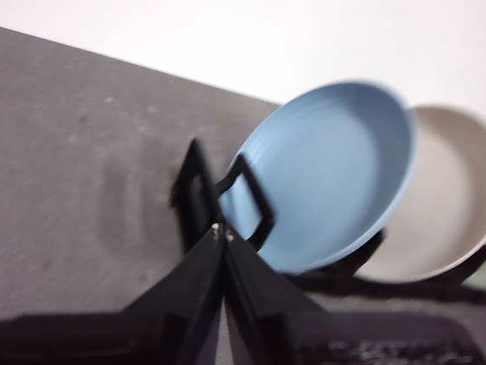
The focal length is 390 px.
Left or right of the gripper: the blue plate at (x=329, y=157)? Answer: right
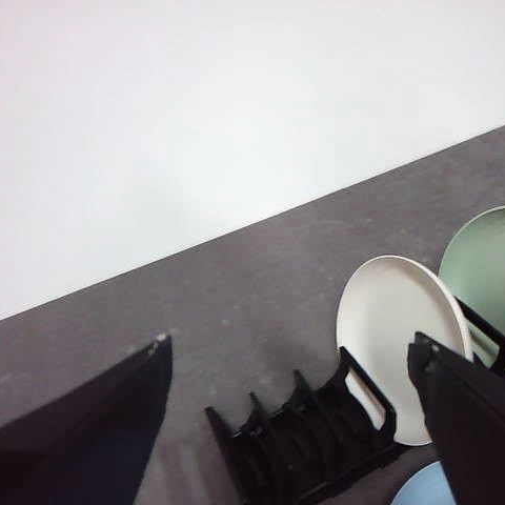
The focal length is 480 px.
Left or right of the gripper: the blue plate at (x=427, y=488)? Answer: right
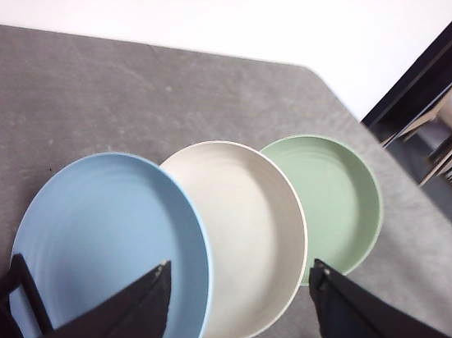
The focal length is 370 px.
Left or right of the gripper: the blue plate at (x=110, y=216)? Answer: left
